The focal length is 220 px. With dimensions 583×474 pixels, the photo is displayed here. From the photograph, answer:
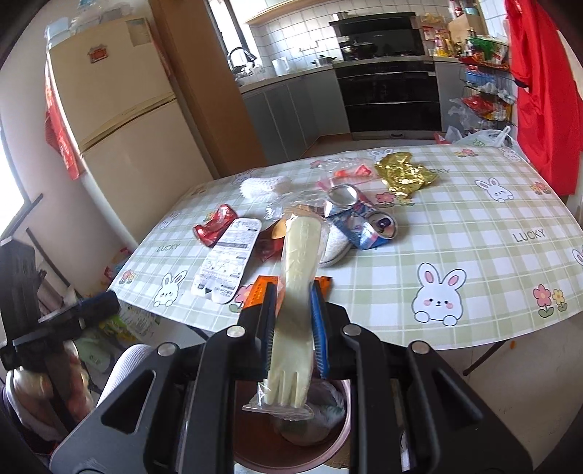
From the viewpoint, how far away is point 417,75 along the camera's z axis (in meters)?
1.323

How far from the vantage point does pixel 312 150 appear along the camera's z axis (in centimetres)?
200.2

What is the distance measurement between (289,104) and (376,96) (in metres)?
0.807

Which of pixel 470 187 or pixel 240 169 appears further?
pixel 240 169

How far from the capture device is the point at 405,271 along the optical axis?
28.5 centimetres

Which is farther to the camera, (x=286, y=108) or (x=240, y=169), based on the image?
(x=286, y=108)

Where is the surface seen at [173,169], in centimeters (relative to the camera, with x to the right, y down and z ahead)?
(-48.5, -26.1, 80.1)

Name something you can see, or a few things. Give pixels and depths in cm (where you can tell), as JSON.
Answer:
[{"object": "fridge", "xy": [120, 120], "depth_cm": 55.6}, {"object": "blue can", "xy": [368, 230], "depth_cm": 32.6}, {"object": "gold wrapper", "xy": [405, 175], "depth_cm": 44.7}, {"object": "white foam net", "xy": [262, 186]}, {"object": "cream plastic fork", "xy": [301, 248], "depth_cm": 13.4}]

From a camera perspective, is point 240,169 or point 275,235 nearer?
point 275,235

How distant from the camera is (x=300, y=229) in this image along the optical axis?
0.463 ft

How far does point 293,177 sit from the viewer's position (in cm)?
61.3

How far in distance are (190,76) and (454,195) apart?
3.414ft

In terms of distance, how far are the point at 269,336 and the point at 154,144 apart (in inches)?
35.53

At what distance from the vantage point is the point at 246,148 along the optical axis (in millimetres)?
1098

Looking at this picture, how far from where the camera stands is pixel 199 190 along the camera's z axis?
797mm

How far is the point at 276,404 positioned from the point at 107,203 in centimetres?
85.5

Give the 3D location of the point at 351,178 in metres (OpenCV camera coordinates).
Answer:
(0.128, -0.118, 0.463)

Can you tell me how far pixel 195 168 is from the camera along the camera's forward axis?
900 mm
